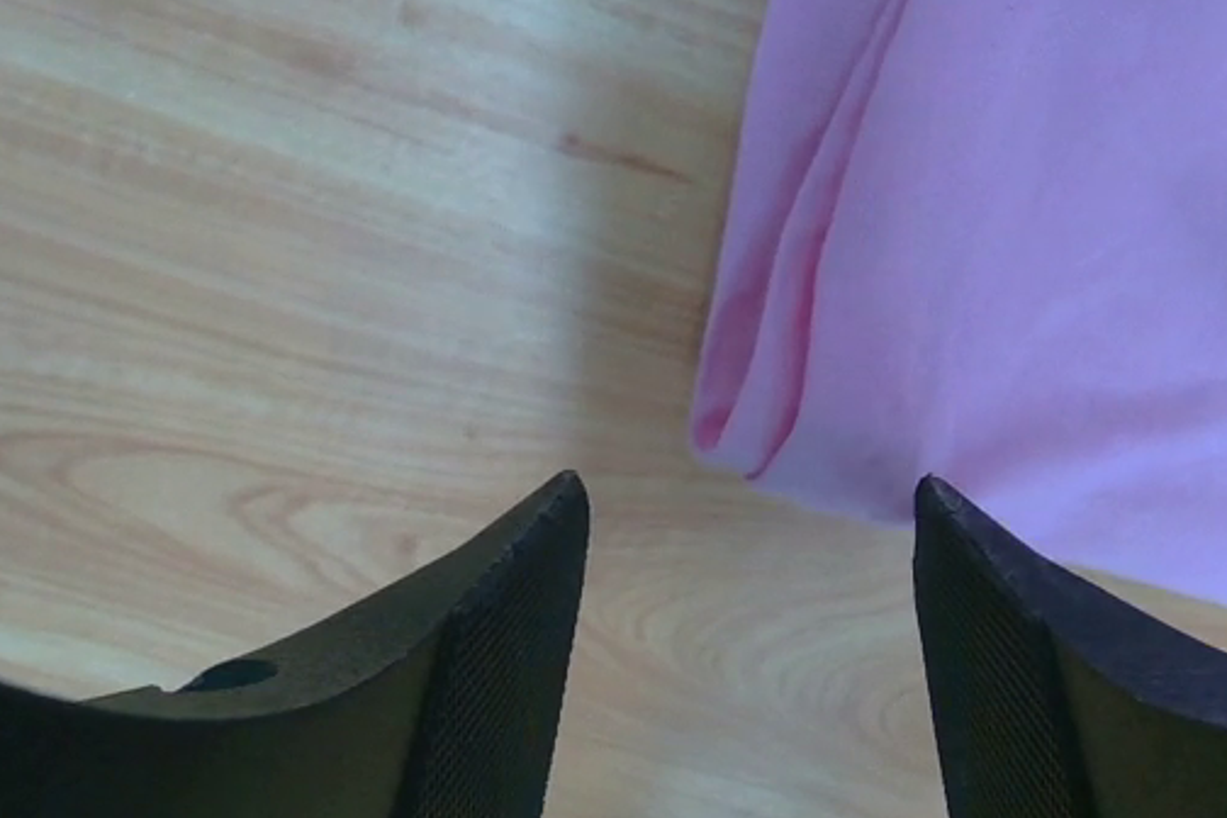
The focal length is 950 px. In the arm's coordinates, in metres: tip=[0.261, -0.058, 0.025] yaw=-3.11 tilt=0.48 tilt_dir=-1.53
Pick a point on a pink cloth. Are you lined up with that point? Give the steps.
Pink cloth: at (1123, 217)
Going straight down, the gripper lands at: (748, 462)
Error right in the picture ~ 0.058 m
Error up in the picture ~ 0.044 m
Picture right, in the arm's axes = (cos(yaw), sin(yaw)) = (cos(-3.11), sin(-3.11)) = (-1.000, -0.032)
Picture up, in the arm's axes = (-sin(yaw), cos(yaw)) = (0.032, -1.000)
Move = error right * picture right + error up * picture up = 0.058 * (-1.000, -0.032) + 0.044 * (0.032, -1.000) = (-0.057, -0.046) m
Goal = tip + move = (0.261, -0.058) + (-0.057, -0.046) = (0.204, -0.104) m
Distance to move = sqrt((-0.057)**2 + (-0.046)**2) = 0.073 m
Lined up (within 0.02 m)? 0.073 >= 0.02, so no
